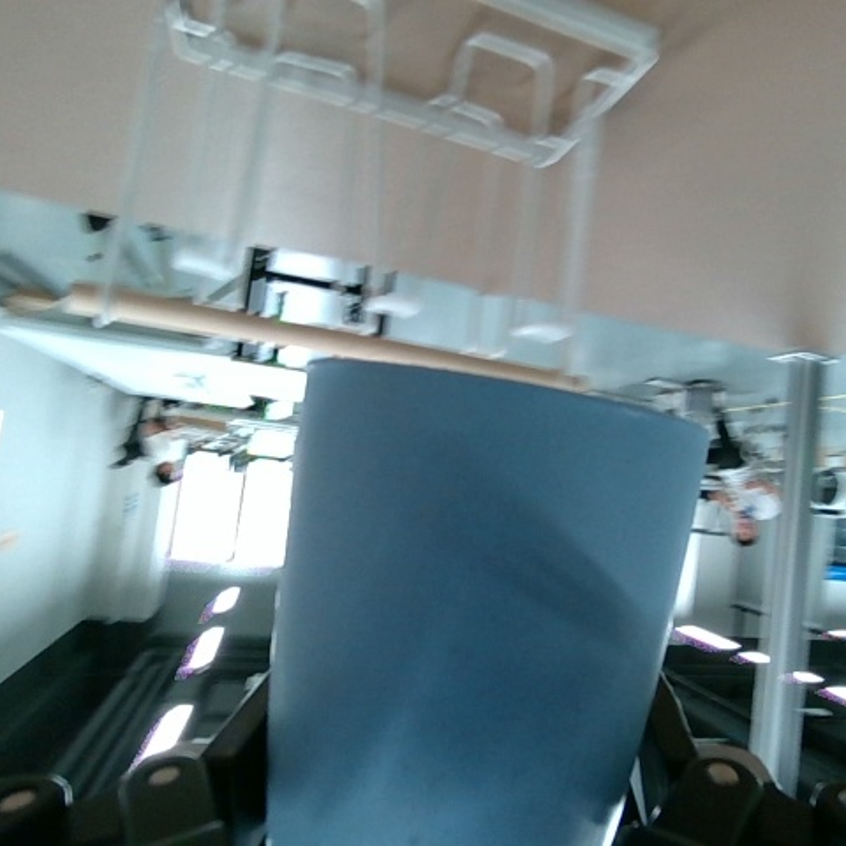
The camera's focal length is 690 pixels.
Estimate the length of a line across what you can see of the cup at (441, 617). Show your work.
Real size ≈ 7.3 cm
Opposite edges: (277, 598), (665, 645)
Size in pixels = √((665 − 277)² + (645 − 598)²) = 391 px
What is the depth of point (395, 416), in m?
0.11
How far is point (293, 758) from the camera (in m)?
0.12
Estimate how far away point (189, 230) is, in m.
0.68
